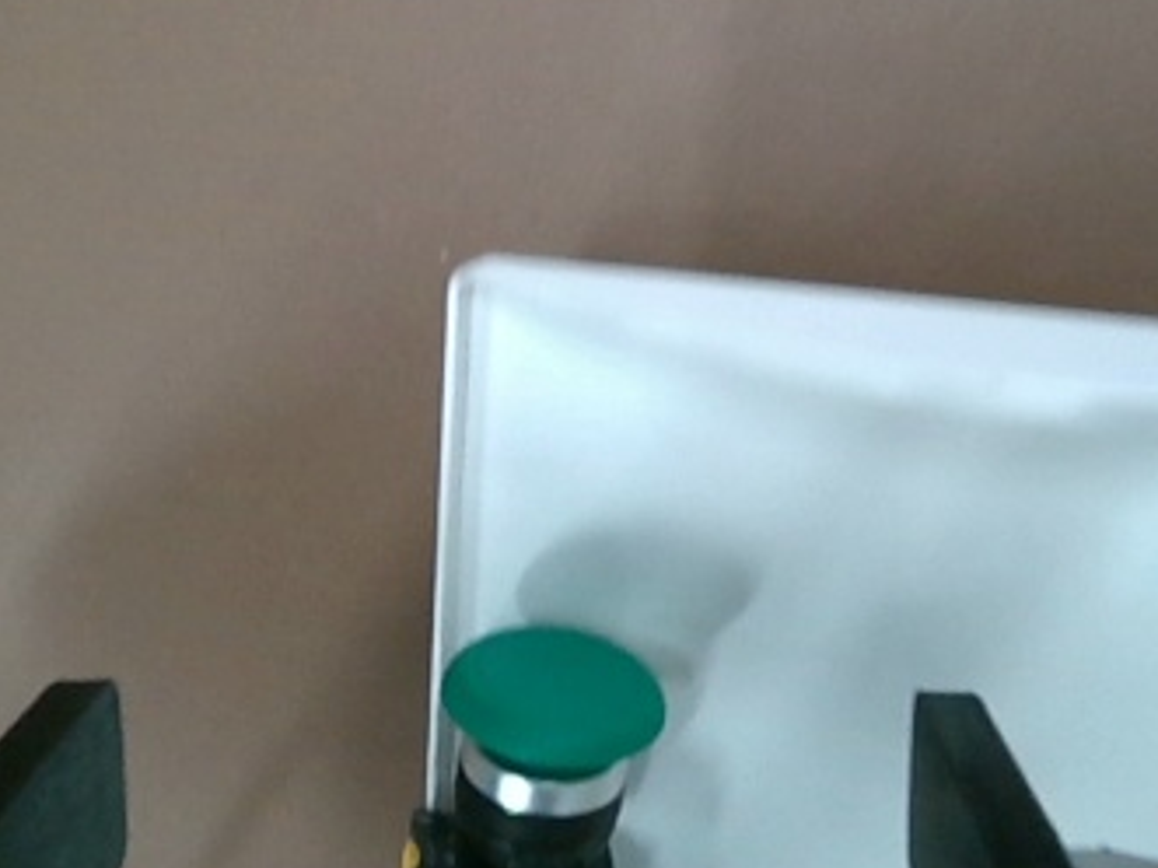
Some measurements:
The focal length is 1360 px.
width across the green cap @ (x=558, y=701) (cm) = 4.2
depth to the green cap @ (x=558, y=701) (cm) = 25.5
